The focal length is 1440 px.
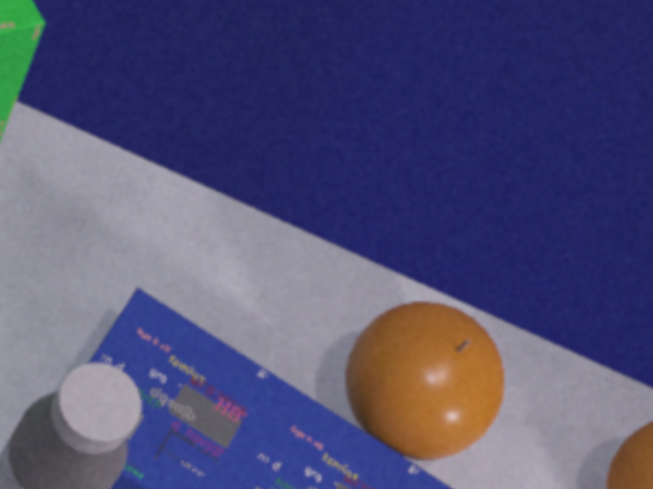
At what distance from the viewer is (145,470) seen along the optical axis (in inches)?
24.38

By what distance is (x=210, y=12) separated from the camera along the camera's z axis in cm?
174.5

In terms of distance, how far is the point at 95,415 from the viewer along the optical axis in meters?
0.51

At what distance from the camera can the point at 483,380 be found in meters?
0.67

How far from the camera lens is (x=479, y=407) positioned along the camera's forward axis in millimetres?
669
